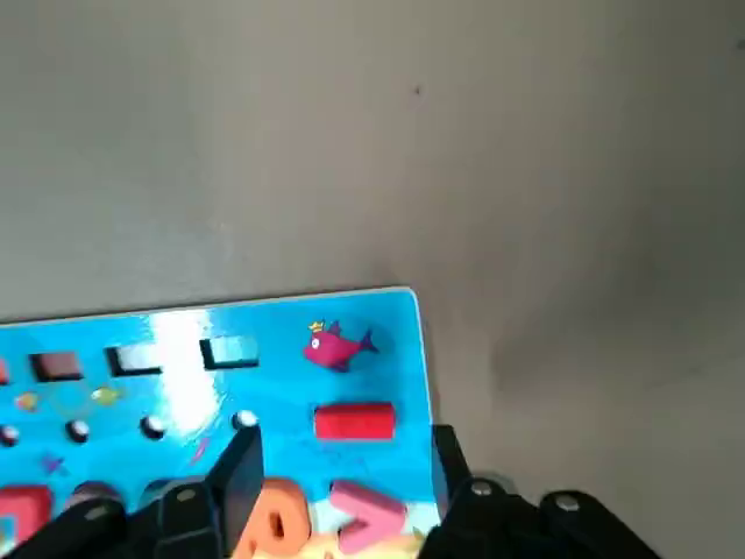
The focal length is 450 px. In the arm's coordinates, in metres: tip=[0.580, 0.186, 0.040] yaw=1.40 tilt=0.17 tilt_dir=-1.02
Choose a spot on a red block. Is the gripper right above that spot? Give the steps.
Red block: pixel (340, 422)
Going straight down, the gripper lands at: (363, 395)
Gap right in the image ~ -0.009 m
Gap up in the image ~ -0.009 m
Image right, in the arm's axes = (cos(yaw), sin(yaw)) = (cos(1.40), sin(1.40)) = (0.170, 0.985)
Image up, in the arm's axes = (-sin(yaw), cos(yaw)) = (-0.985, 0.170)
Move = gap right * image right + gap up * image up = -0.009 * (0.170, 0.985) + (-0.009) * (-0.985, 0.170) = (0.007, -0.010) m
Target = tip + move = (0.580, 0.186) + (0.007, -0.010) = (0.587, 0.176) m
Length of the move = sqrt(0.007**2 + (-0.010)**2) = 0.012 m
Lined up (within 0.02 m)? 0.012 < 0.02, so yes
